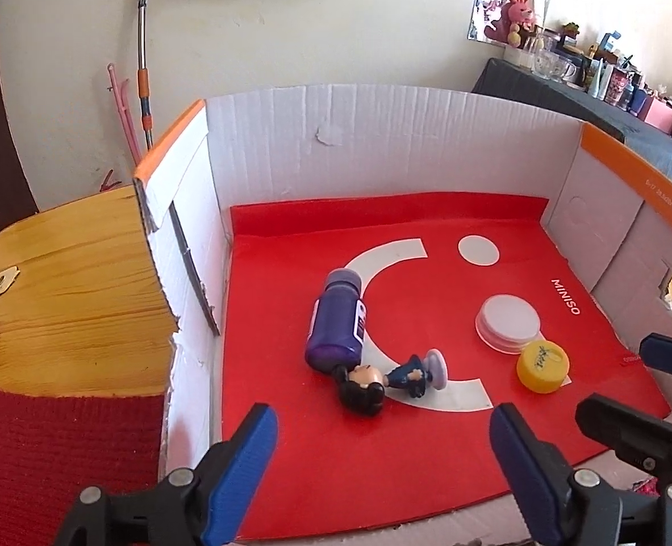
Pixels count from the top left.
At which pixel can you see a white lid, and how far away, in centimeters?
[508, 319], 18.4 cm
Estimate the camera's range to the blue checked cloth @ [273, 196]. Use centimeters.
This photo doesn't show any blue checked cloth.
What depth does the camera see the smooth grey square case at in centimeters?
I don't see the smooth grey square case anywhere in the frame.
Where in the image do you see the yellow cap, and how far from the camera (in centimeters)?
[542, 365], 15.7 cm
